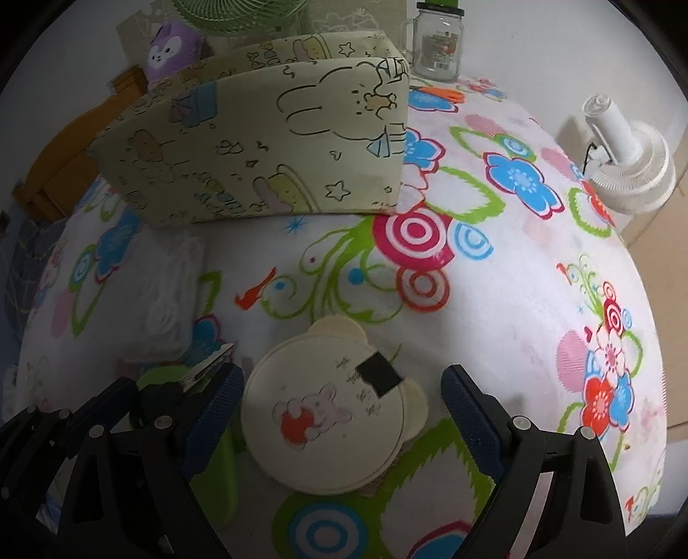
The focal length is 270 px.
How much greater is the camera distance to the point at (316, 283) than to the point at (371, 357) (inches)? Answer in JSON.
{"result_in": 1.1}
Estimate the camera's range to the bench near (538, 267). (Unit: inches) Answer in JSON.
{"result_in": 5.4}
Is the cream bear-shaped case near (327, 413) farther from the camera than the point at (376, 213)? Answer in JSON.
{"result": false}
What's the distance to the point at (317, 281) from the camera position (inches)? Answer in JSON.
{"result_in": 5.6}
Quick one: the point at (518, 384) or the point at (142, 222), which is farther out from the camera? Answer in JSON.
{"result": "point at (142, 222)"}
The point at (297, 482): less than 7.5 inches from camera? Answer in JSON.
{"result": true}
